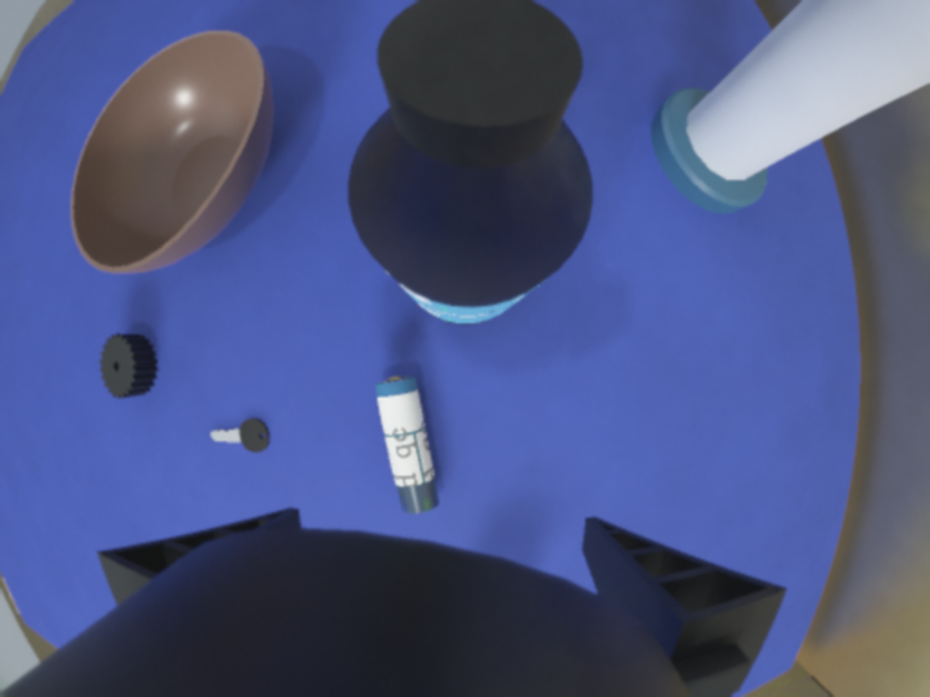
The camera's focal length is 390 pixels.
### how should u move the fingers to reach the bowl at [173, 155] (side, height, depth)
0.203 m to the left, 0.186 m up and 0.098 m forward

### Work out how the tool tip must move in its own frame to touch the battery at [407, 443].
0.024 m to the left, 0.002 m up and 0.089 m forward

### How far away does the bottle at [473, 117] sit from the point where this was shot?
0.043 m

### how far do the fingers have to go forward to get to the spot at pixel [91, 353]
0.099 m

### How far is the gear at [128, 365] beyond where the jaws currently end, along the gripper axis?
0.079 m

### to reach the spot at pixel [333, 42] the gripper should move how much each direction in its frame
0.089 m to the left, 0.265 m up and 0.110 m forward

